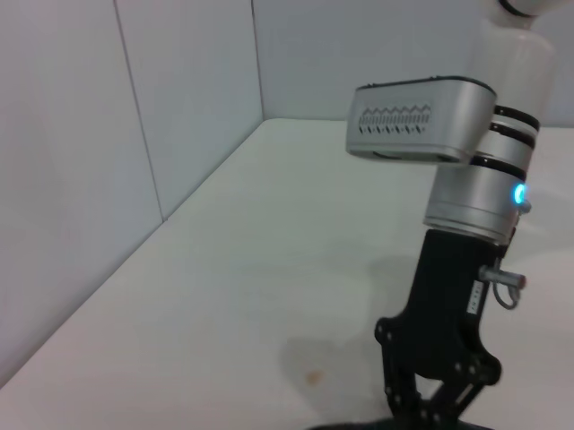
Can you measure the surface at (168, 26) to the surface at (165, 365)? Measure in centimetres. 41.5 cm.
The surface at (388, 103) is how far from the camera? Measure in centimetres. 34.8 cm.
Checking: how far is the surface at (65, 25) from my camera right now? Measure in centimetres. 51.8 cm.
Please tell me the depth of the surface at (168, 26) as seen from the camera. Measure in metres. 0.680 m.
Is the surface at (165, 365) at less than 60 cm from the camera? Yep.
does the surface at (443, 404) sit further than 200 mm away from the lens Yep.
